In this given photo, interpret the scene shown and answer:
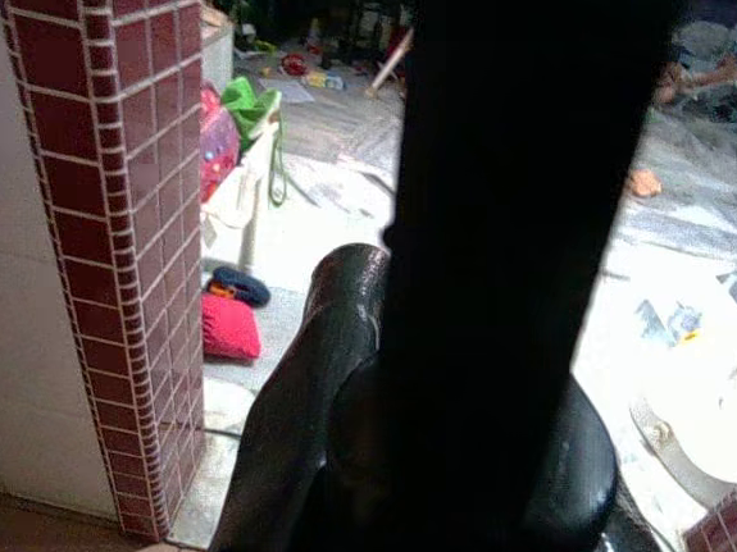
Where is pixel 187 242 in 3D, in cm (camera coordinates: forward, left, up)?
(60.5, 21.2, 3.9)

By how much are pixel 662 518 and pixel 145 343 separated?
0.922 meters

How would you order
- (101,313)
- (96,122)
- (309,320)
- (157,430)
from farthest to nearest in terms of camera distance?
(157,430), (101,313), (96,122), (309,320)

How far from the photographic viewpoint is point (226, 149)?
83.1 cm

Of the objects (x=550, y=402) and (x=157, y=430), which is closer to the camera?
(x=550, y=402)

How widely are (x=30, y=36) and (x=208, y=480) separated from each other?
2.292 ft

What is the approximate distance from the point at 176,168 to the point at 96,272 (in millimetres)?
130

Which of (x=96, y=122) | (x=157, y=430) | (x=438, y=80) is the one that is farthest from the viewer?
(x=157, y=430)

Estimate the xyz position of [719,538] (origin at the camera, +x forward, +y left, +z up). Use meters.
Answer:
(0.845, -0.564, -0.422)

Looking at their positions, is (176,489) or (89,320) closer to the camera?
(89,320)

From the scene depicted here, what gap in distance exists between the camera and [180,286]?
2.006 ft

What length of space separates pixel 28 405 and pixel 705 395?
1216 mm

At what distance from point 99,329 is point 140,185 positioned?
165 mm

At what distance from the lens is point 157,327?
567 mm

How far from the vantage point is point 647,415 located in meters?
1.054

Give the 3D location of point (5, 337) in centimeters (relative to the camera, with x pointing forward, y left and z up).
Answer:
(56.8, 39.9, -6.7)

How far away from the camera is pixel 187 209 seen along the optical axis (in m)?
0.584

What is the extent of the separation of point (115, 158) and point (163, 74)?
9.8cm

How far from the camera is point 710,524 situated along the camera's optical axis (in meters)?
0.866

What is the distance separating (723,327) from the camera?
1.360 m

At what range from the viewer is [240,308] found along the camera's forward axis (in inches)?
42.06

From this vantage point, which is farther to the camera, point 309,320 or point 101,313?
point 101,313

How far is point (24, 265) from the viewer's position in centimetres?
50.0
